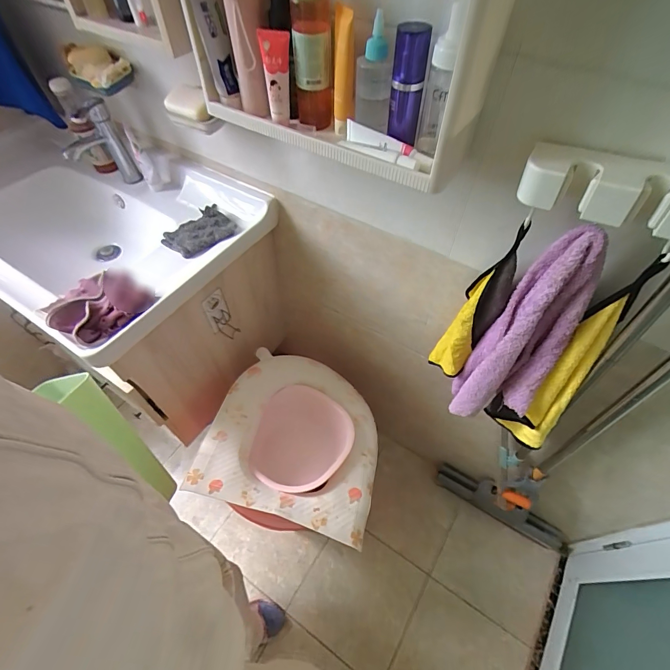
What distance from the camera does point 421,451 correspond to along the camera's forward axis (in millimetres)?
1196

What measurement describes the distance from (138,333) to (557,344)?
2.195 feet

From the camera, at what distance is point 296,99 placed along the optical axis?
554 millimetres

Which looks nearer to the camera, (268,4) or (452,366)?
(268,4)

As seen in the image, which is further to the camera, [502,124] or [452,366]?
[452,366]

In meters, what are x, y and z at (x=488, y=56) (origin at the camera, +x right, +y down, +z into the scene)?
(0.152, -0.277, 0.370)

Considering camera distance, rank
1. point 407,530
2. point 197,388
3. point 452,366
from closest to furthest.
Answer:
point 452,366 → point 197,388 → point 407,530

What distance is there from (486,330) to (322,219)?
1.254 feet

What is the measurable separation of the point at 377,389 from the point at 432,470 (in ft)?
1.042

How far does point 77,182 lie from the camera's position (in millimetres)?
950

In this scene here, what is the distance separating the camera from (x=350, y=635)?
99.1 centimetres

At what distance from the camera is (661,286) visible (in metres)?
0.436

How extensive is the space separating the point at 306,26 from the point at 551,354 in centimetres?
55.7

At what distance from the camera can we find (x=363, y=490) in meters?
0.800

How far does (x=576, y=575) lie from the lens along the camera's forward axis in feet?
3.202

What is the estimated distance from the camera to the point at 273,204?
794 mm

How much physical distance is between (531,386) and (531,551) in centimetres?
73.2

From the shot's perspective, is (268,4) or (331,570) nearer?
(268,4)

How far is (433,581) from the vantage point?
104.6 cm

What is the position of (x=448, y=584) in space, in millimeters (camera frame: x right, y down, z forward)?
(315, 695, 1036)

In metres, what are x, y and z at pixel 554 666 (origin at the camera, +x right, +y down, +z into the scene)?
(0.523, 0.792, 0.890)

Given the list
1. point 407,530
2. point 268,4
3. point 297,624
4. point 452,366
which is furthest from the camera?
point 407,530

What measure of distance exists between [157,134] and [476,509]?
4.332 feet
